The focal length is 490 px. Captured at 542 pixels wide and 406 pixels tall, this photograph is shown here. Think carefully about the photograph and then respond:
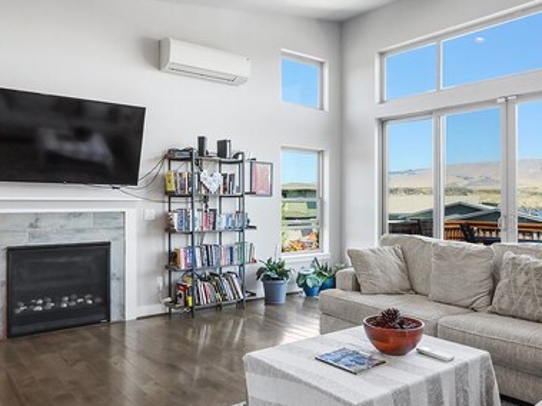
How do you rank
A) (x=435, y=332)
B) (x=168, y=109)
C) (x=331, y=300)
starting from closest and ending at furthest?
(x=435, y=332) → (x=331, y=300) → (x=168, y=109)

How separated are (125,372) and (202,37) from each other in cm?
365

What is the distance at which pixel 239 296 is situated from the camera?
5508mm

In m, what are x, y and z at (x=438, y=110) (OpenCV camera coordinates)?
(1.94, -1.07, 5.60)

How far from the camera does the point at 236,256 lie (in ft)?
18.2

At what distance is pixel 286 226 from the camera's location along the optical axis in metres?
6.37

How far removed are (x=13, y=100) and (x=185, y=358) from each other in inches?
102

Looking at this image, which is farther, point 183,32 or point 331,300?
point 183,32

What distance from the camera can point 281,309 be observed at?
546 cm

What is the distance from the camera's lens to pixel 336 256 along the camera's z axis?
6.69 metres

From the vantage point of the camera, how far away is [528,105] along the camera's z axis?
4786 mm

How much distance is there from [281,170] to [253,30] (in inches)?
68.7

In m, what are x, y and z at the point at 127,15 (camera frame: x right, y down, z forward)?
(-1.46, -1.92, 5.00)

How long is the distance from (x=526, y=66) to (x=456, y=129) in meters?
0.97

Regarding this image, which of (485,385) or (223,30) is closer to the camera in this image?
(485,385)

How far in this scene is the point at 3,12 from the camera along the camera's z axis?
436 centimetres

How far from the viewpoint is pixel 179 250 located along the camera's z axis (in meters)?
5.17

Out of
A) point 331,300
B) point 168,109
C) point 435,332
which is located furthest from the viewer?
point 168,109

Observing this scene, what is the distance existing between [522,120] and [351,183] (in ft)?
7.72

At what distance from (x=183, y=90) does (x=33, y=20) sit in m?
1.56

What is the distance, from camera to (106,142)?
4695 millimetres

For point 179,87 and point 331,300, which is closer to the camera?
point 331,300

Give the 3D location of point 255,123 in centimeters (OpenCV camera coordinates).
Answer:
(-19, -97, 593)
